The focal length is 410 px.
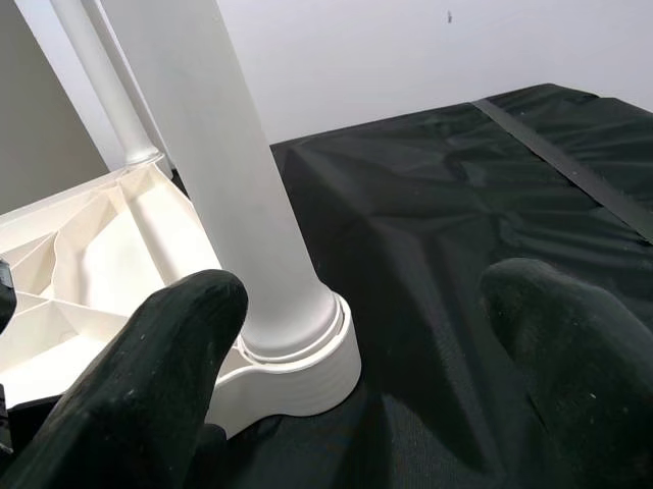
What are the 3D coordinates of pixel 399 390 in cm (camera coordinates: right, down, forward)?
(3.8, 8.0, 21.4)

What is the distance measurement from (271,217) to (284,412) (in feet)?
0.341

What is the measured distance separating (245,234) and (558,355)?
0.135 m

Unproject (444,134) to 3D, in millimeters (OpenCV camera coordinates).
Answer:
(153, -135, 534)

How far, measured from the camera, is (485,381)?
0.207m

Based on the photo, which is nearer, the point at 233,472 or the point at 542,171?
the point at 233,472

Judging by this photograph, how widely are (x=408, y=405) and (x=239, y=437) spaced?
90 mm

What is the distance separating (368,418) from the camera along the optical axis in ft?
0.672

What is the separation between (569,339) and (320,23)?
1.874ft

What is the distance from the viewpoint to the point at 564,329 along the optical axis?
7.2 cm

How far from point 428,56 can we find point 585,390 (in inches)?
22.35

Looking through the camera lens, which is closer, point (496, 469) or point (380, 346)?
point (496, 469)

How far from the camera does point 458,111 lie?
572mm

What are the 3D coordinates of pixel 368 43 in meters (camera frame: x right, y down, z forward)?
(0.057, -0.266, 0.556)

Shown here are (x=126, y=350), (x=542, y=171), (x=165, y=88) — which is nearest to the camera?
(x=126, y=350)

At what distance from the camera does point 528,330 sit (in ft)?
0.269

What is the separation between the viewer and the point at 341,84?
580mm

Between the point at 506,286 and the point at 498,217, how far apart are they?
0.283 meters

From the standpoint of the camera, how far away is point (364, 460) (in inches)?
7.34

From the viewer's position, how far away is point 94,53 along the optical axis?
479 millimetres

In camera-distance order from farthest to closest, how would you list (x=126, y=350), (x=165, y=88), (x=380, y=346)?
1. (x=380, y=346)
2. (x=165, y=88)
3. (x=126, y=350)

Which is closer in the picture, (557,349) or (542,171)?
(557,349)

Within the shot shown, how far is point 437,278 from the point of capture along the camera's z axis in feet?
0.950
